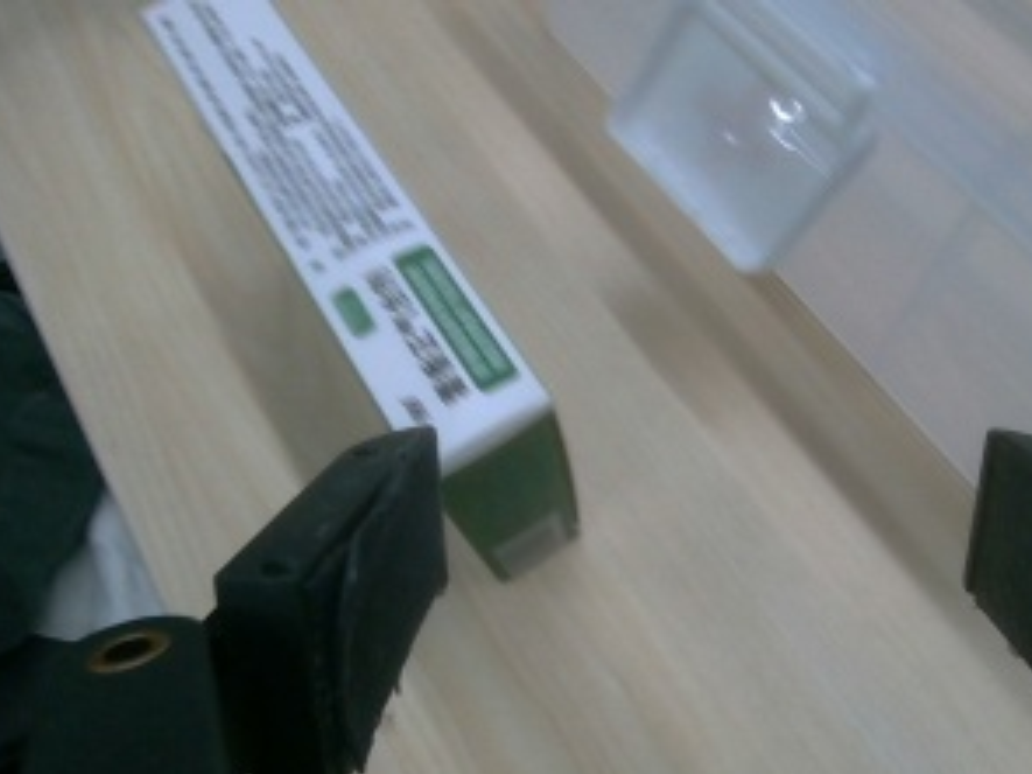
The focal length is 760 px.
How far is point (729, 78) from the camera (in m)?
0.198
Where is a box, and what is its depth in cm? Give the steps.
Pixel: (442, 369)
Edges: (317, 301), (428, 228)
Size in pixels = sqrt((428 - 317)**2 + (301 - 228)**2) = 133 px
Physical size ~ 2.6 cm
Depth = focal length * physical size / size in pixels = 760 * 2.6 / 133 = 14.9 cm
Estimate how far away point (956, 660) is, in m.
0.216
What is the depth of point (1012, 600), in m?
0.092
